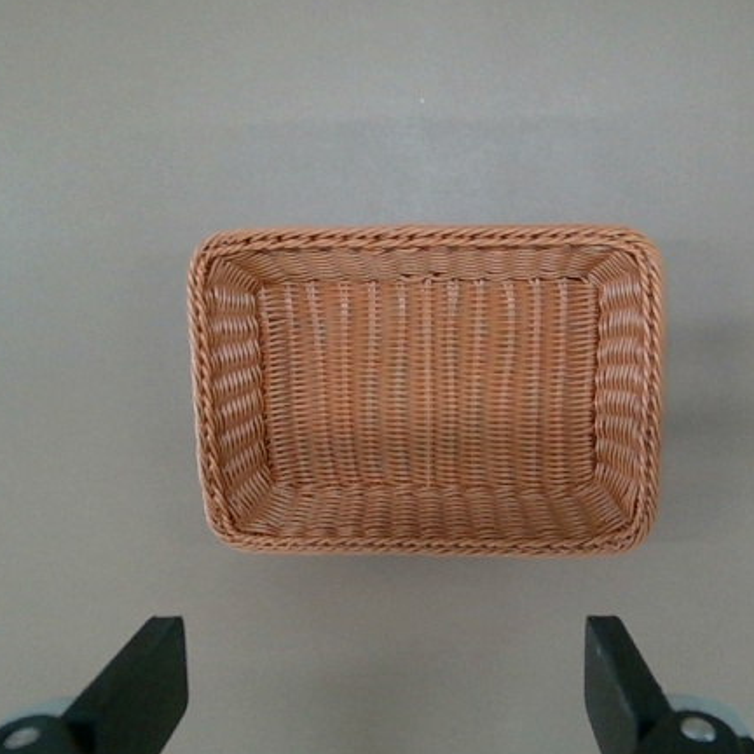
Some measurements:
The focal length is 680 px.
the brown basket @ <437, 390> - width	34.4 cm
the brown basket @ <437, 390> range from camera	55.8 cm
